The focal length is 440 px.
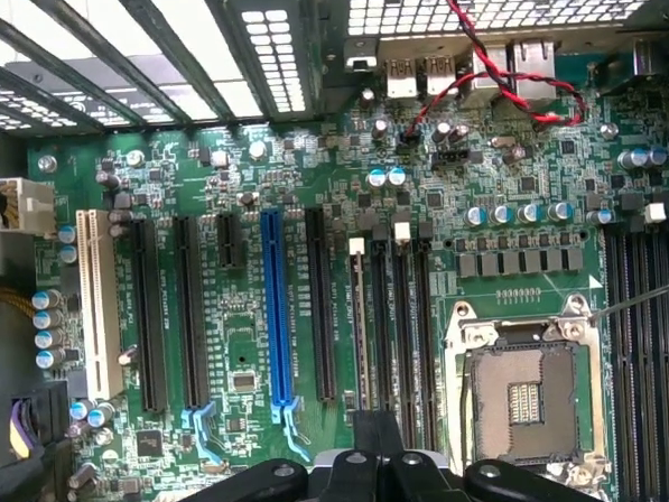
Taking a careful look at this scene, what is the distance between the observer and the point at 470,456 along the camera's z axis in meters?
0.21

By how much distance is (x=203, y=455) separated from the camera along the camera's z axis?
21.0cm

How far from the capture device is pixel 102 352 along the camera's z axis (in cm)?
19.6

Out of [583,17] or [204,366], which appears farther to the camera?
[204,366]

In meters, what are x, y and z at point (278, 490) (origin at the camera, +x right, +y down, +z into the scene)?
(-0.011, 0.047, 0.086)

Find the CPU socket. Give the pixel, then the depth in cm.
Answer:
(526, 393), 21.1 cm

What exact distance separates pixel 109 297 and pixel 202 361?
5.2 centimetres

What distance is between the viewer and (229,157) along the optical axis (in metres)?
0.21

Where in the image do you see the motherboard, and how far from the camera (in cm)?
(240, 355), 21.2 cm

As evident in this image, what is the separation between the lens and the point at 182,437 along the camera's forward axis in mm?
211

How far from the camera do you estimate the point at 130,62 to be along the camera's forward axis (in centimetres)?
14.5

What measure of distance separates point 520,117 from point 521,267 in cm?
7.2

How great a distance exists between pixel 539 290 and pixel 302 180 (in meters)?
0.13

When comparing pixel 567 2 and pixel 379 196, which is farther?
pixel 379 196

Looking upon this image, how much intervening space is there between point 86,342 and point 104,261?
3.7cm

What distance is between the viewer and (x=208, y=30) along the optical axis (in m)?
0.13

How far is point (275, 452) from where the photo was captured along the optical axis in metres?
0.21

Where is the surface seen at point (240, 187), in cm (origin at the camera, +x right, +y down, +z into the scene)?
(-4.5, -3.0, 21.3)

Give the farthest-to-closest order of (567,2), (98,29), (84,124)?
(84,124), (567,2), (98,29)
